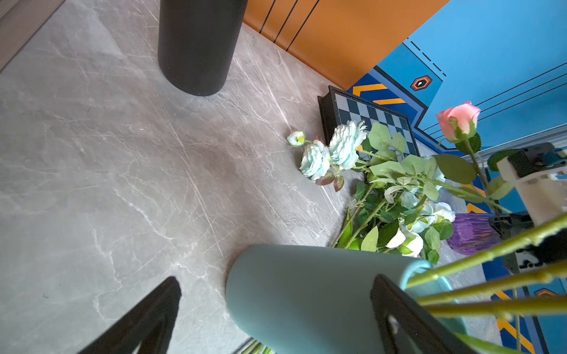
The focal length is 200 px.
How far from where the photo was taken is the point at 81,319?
0.19m

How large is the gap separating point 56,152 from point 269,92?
1.019 feet

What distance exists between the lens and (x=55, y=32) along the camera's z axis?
244 millimetres

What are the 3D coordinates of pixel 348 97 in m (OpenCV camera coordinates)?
(0.162, -0.164, 0.456)

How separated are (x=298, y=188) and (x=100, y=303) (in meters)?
0.28

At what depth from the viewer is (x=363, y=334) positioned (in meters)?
0.10

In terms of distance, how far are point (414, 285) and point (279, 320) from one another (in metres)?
0.10

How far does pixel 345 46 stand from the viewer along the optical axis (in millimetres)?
461

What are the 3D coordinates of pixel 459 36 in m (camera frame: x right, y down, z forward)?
(0.382, -0.270, 0.417)

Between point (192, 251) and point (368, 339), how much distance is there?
21.4cm

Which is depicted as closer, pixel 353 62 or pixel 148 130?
pixel 148 130

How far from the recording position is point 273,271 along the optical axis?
18.5 centimetres

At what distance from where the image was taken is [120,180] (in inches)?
9.16

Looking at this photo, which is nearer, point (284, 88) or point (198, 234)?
point (198, 234)

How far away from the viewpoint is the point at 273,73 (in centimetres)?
41.2

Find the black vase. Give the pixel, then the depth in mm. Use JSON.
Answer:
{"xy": [196, 45], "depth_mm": 239}

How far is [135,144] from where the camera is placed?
0.825 feet

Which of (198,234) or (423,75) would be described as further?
(423,75)
